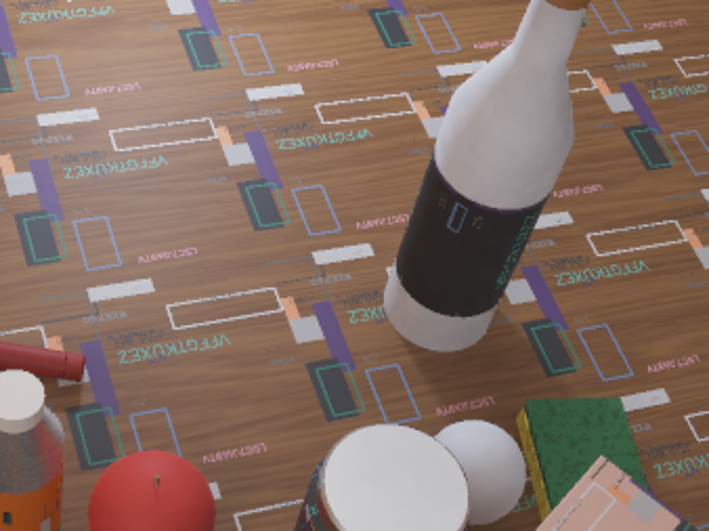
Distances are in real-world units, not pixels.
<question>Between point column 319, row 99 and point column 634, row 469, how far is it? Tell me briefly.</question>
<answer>Just about 376 mm.</answer>
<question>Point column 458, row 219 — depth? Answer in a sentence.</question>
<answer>The camera is 837 mm from point column 458, row 219.</answer>
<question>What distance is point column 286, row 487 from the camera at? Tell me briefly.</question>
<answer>Around 849 mm.</answer>
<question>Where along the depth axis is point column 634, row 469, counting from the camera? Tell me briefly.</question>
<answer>Estimated at 878 mm.</answer>
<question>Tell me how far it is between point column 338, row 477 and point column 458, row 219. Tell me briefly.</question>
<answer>Looks like 212 mm.</answer>
